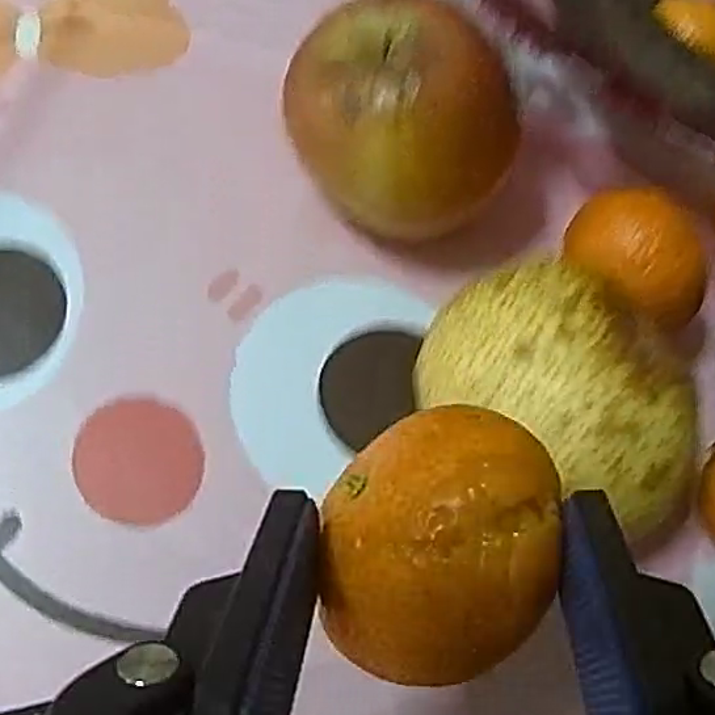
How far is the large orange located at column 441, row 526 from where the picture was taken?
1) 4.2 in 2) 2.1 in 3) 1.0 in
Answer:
1)
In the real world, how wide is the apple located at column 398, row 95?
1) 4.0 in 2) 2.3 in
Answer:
2)
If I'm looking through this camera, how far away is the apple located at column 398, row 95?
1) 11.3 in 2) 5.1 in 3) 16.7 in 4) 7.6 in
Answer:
4)
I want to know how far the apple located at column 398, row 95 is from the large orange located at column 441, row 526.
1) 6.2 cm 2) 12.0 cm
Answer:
2)
